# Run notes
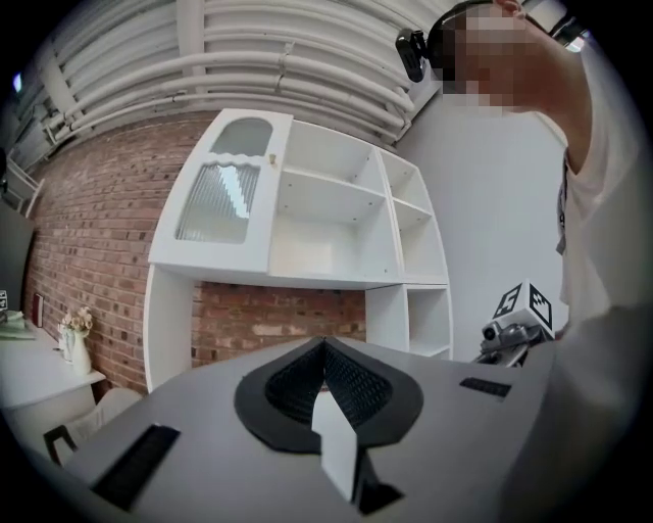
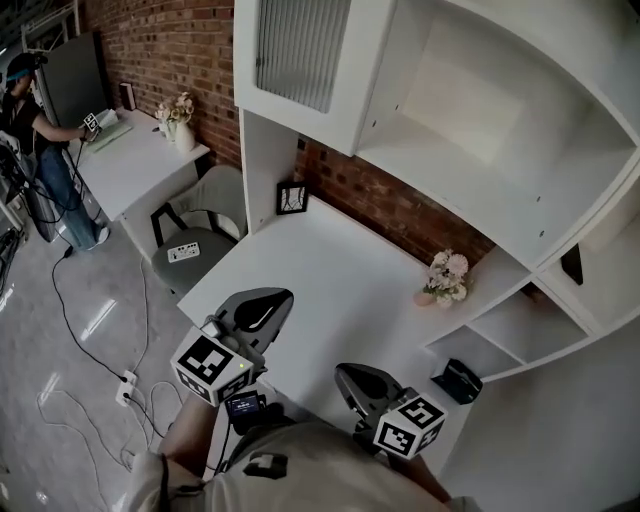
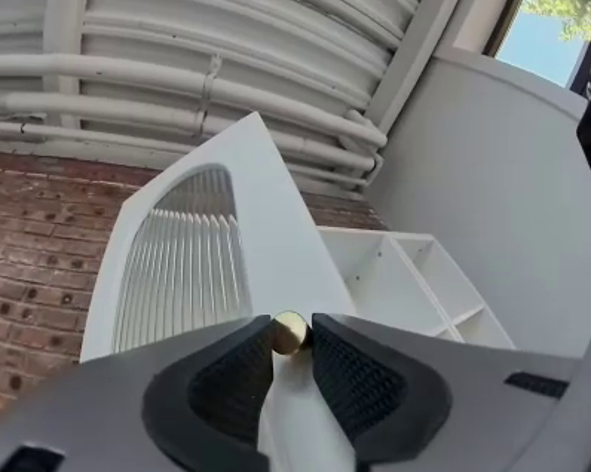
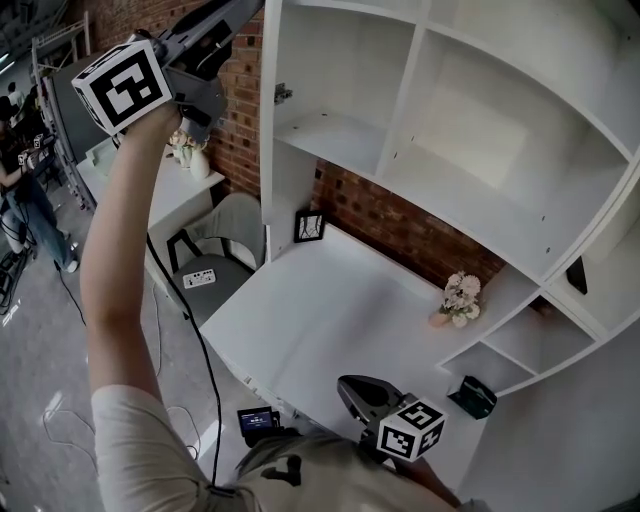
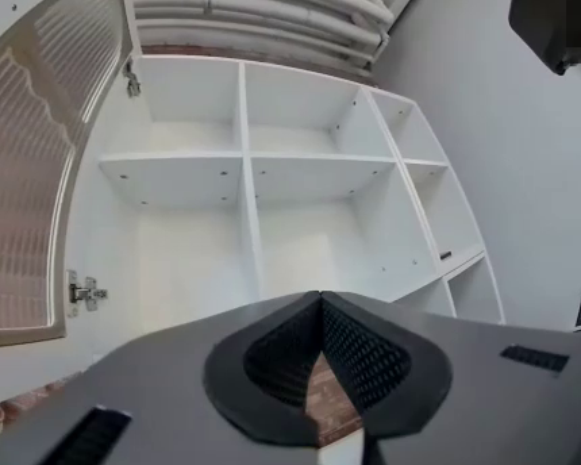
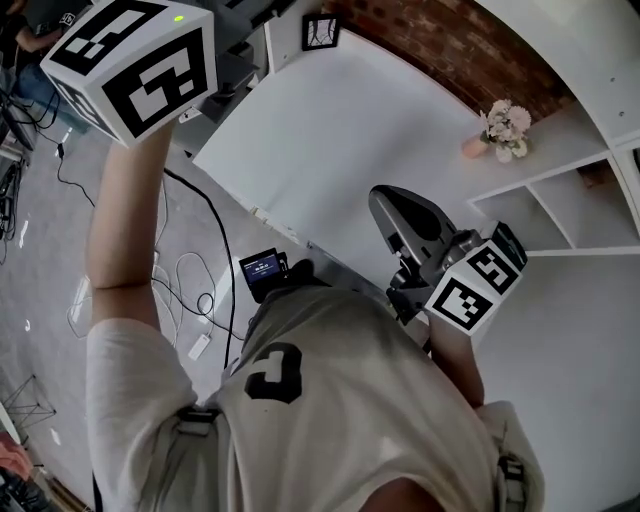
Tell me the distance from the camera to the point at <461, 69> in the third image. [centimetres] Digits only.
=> 87.3
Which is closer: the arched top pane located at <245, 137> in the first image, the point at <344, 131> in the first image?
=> arched top pane located at <245, 137> in the first image
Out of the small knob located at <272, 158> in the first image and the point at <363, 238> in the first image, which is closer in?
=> small knob located at <272, 158> in the first image
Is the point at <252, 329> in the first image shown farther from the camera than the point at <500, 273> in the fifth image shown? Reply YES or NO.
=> NO.
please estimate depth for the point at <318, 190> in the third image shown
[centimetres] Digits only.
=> 141.4
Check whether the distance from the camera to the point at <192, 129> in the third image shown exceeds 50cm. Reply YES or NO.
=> YES.
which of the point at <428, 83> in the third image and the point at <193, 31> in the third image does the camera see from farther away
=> point at <428, 83> in the third image
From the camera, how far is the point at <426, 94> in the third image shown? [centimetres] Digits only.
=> 109.6
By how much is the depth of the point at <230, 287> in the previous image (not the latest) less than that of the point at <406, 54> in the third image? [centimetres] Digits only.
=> 53.3
